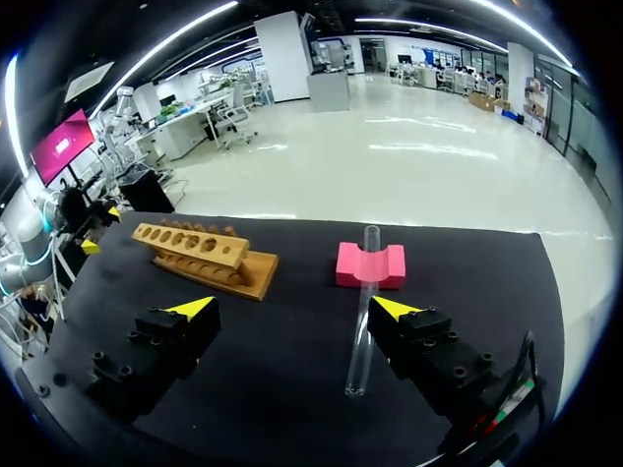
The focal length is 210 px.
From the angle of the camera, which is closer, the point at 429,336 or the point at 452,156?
the point at 429,336

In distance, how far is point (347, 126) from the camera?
2.653 metres

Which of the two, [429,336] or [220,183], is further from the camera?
[220,183]

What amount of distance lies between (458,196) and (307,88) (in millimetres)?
4082

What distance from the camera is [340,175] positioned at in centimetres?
184.4

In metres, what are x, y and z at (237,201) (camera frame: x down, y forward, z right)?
(-0.292, 1.778, -0.663)

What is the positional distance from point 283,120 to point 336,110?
37.09 inches

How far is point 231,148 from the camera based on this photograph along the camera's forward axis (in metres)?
2.708

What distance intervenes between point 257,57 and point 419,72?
4.650m

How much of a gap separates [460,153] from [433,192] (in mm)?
1053

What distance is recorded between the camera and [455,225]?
4.195ft

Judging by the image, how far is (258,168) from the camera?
213.5cm

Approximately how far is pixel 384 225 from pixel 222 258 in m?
0.234

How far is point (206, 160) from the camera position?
8.503 feet

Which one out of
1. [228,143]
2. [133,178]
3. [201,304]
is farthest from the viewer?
[228,143]

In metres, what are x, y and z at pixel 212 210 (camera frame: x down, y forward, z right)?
(-0.203, 1.735, -0.901)

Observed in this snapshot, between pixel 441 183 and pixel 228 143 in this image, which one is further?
pixel 228 143

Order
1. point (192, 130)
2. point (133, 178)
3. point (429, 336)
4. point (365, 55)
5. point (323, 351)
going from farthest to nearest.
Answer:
point (365, 55) > point (192, 130) > point (133, 178) > point (323, 351) > point (429, 336)

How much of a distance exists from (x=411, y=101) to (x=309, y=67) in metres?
2.372

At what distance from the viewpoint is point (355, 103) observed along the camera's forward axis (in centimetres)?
339.7

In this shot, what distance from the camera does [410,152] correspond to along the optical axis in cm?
200.1

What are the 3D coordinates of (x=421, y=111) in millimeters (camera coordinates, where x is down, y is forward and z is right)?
(-2189, 2922, 2050)

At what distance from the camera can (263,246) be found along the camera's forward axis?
0.315 metres
